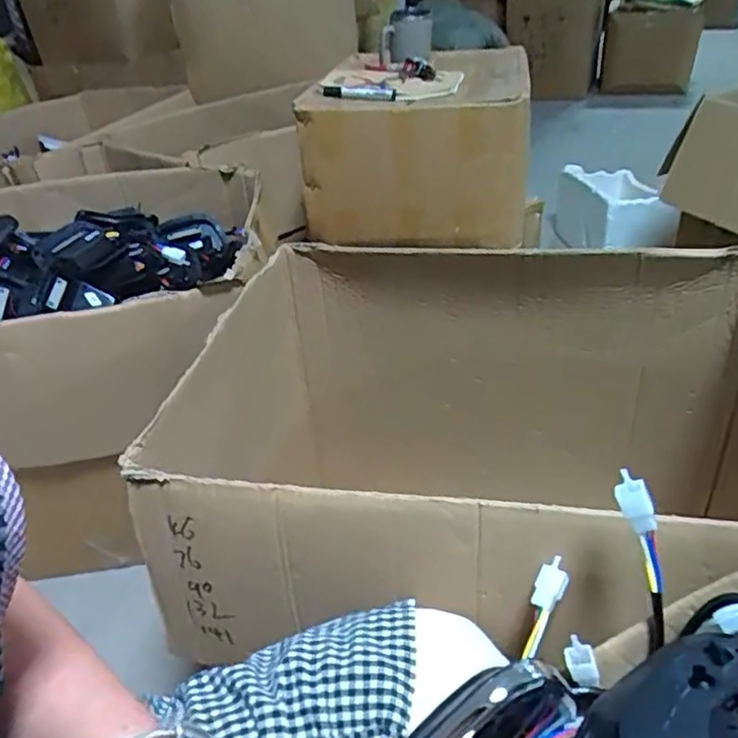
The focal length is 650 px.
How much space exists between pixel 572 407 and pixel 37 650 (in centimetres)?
77.7

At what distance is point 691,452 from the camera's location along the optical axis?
91.7cm

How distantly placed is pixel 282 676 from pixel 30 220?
45.07 inches

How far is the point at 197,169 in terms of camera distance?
1.254 meters

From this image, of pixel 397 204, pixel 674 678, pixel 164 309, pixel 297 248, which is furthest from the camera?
pixel 397 204

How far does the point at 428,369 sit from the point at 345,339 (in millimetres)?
131

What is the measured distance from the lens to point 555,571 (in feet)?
1.527

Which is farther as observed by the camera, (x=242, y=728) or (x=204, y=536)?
(x=204, y=536)

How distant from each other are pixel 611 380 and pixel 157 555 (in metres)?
0.645

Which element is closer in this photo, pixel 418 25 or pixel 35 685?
pixel 35 685

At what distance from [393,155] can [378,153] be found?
0.025m

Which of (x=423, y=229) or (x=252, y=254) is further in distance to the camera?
(x=423, y=229)

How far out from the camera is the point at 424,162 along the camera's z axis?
1.066 metres

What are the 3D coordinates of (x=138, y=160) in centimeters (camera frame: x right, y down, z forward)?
(-48.4, -43.6, 136.7)

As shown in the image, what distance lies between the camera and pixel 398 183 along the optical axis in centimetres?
110.6

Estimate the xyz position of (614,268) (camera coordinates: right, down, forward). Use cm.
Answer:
(30.1, -12.3, 80.0)

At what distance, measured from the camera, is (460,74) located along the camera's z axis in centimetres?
129.4

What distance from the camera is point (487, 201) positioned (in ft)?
3.646

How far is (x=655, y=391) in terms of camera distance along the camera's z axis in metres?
0.897

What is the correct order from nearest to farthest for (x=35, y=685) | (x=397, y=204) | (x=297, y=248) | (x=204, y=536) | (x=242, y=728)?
(x=35, y=685)
(x=242, y=728)
(x=204, y=536)
(x=297, y=248)
(x=397, y=204)

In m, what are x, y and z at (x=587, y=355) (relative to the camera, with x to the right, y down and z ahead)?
(0.304, -0.019, 0.907)

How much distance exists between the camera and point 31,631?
32.1 cm

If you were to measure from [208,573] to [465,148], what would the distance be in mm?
759
